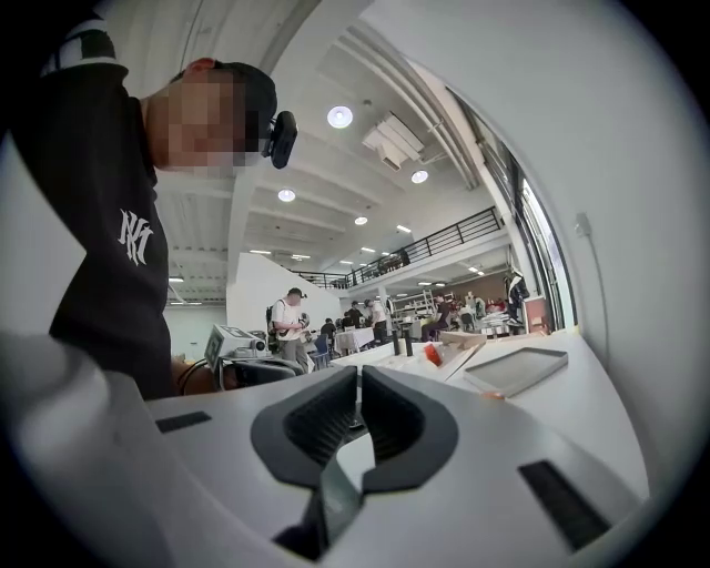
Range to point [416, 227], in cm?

600.4 centimetres.

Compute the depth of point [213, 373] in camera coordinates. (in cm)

22.0 centimetres.

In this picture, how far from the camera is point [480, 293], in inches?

249.2 inches.

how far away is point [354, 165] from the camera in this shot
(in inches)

176.6 inches.

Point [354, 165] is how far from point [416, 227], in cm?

315.1 centimetres.

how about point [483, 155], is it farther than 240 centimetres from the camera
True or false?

True.

